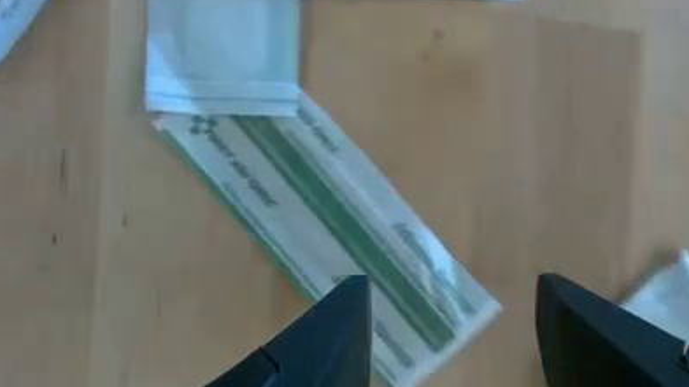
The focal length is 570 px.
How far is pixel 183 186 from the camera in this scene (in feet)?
0.459

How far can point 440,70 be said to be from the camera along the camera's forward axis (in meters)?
0.142

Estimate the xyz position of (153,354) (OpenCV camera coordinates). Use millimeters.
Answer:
(-45, 38, 140)

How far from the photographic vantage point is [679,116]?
145 millimetres

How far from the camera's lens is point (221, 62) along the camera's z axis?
0.139 meters

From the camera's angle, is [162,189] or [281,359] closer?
[281,359]

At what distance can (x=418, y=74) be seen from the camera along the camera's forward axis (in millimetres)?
142

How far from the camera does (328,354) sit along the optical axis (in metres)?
0.073

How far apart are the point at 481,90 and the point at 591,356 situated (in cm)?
8.1

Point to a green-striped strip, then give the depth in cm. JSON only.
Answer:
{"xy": [328, 233], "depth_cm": 14.1}

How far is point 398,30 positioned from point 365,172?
0.119ft

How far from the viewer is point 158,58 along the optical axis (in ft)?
0.455

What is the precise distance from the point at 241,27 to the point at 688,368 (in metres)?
0.116

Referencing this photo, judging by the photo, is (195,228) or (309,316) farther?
(195,228)

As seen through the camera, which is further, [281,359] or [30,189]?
[30,189]

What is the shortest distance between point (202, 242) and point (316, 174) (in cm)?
3.1

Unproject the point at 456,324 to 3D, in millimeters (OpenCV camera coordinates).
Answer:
(28, 33, 141)

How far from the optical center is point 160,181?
14.0 centimetres
